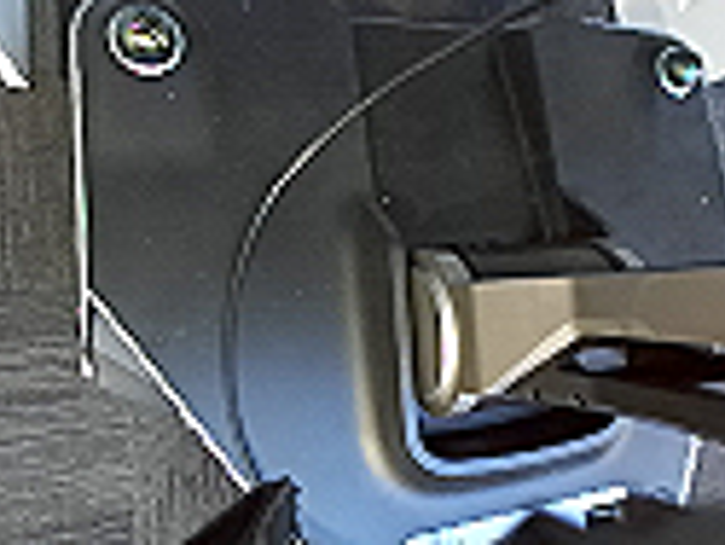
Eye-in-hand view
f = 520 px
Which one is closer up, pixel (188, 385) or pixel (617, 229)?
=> pixel (188, 385)
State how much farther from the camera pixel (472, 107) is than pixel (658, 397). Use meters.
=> about 0.304 metres
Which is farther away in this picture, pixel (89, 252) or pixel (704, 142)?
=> pixel (704, 142)
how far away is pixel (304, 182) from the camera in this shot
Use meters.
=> about 0.430 metres
